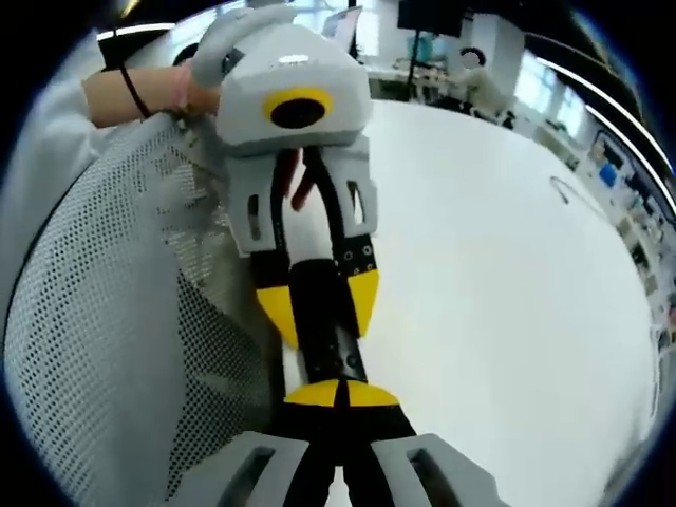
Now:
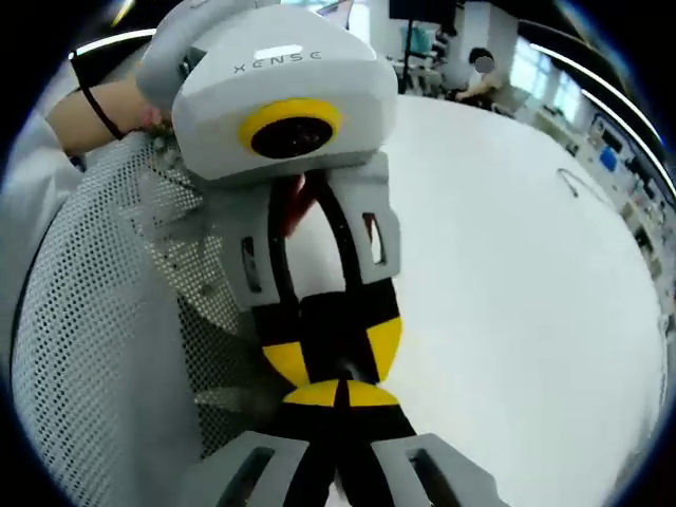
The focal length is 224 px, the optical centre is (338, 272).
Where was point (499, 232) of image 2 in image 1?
[484, 226]
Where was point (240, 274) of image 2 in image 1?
[245, 223]
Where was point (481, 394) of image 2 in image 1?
[462, 368]
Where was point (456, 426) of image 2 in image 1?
[437, 397]
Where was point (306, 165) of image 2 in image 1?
[305, 140]
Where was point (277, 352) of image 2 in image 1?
[268, 295]
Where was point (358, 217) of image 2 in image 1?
[343, 183]
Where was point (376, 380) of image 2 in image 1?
[357, 336]
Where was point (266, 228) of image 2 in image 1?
[270, 188]
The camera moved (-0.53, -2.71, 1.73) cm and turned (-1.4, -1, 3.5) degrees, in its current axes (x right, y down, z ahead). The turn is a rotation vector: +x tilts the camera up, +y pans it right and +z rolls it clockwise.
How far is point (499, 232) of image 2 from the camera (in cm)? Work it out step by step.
Match in image 1: (484, 226)
Lens distortion: too large to triangulate
Estimated depth ≈ 20.2 cm
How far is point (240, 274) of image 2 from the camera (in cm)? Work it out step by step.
Match in image 1: (245, 223)
Lens distortion: too large to triangulate
Estimated depth ≈ 9.6 cm
